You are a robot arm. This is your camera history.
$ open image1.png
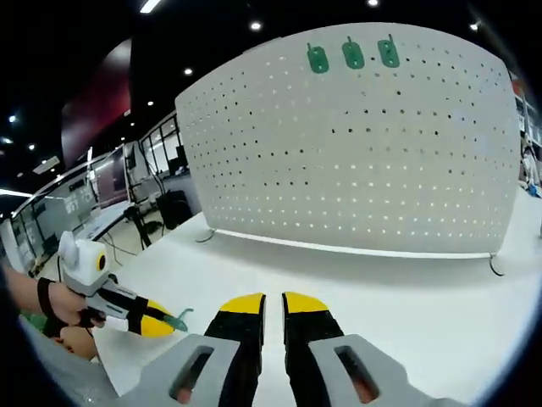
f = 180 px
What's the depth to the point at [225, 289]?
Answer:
26.8 centimeters
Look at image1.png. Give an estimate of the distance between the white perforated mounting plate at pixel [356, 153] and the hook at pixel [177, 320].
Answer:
34.3 centimeters
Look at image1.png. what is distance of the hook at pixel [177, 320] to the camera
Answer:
18.9 centimeters
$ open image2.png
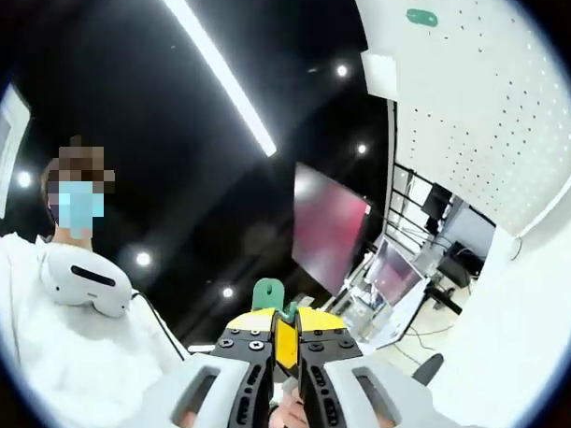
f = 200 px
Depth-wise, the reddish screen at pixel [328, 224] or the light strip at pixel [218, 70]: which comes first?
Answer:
the reddish screen
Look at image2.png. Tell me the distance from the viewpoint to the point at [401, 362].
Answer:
179.4 centimeters
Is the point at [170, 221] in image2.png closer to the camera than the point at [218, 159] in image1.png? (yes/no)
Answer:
no
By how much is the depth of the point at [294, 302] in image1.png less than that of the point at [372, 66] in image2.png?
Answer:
189.1 centimeters
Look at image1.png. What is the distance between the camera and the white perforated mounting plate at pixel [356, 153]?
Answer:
22.1 centimeters
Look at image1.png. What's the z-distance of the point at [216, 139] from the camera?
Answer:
32.8 centimeters
